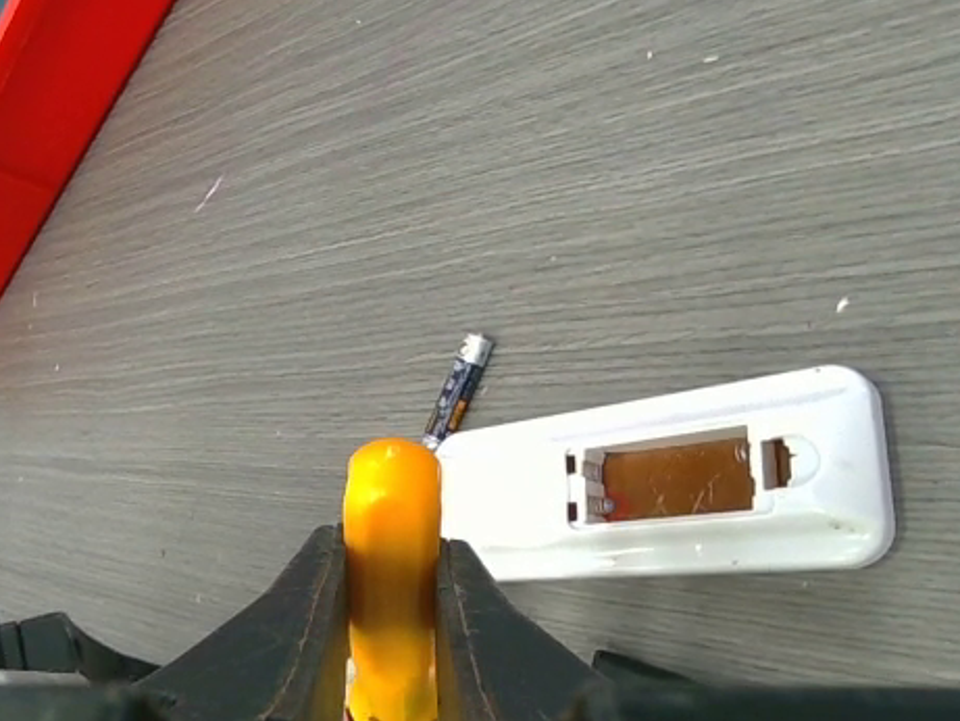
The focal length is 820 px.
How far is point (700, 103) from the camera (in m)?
0.245
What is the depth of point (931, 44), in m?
0.206
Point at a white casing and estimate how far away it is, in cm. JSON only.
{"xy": [509, 486], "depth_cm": 24.4}
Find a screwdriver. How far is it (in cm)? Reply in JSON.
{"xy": [392, 494], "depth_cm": 12.2}
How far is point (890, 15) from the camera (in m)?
0.214
